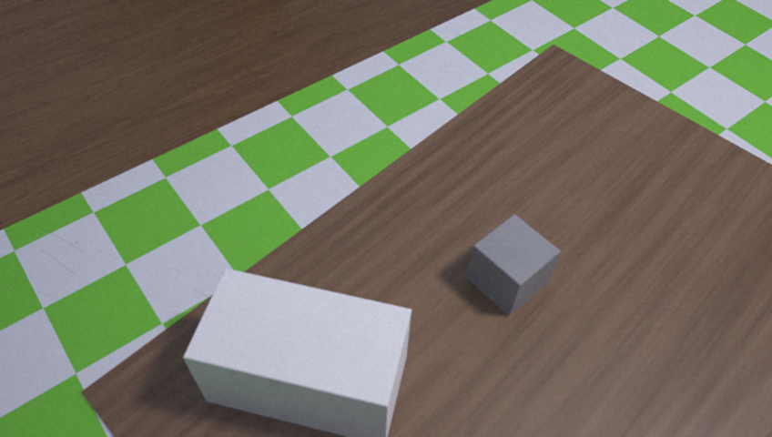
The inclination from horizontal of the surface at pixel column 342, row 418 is 90°.
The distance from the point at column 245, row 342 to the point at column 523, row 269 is 11 cm.
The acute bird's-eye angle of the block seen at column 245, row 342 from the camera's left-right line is 13°.
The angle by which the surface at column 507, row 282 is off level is 90°.
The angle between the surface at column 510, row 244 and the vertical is 90°.
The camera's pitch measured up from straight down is 38°.
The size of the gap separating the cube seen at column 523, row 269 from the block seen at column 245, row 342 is 4 cm.
